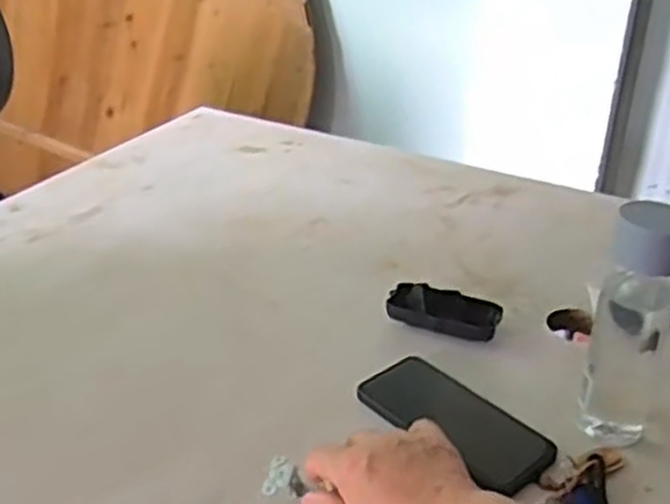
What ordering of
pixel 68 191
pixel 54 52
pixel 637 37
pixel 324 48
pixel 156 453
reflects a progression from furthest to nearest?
pixel 54 52
pixel 324 48
pixel 637 37
pixel 68 191
pixel 156 453

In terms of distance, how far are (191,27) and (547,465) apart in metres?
1.893

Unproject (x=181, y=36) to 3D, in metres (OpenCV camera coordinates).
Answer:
(-0.431, -0.604, 2.289)

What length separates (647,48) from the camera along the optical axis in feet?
5.973

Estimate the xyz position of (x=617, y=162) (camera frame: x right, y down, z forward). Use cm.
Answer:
(69.8, -22.0, 197.0)

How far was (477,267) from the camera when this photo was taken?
93.4 cm

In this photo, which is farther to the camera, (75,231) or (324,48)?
(324,48)

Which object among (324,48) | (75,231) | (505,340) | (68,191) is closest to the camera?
(505,340)

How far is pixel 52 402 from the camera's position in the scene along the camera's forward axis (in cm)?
68.5

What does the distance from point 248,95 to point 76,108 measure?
58.2 centimetres

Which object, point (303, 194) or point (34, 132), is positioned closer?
point (303, 194)

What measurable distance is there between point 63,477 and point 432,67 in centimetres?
166.3

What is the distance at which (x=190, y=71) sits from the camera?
2.327m

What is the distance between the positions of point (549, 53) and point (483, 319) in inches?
49.31

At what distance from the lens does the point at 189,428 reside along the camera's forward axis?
26.22 inches

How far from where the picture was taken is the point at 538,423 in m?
0.686

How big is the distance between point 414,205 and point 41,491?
24.29 inches

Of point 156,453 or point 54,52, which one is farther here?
point 54,52

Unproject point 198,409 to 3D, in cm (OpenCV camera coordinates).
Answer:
(-11.5, 13.3, 68.5)

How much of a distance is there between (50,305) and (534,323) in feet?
1.598

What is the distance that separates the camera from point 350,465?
52.4 cm

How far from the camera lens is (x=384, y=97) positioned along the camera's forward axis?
2.173 metres

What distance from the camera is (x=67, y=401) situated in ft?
2.250
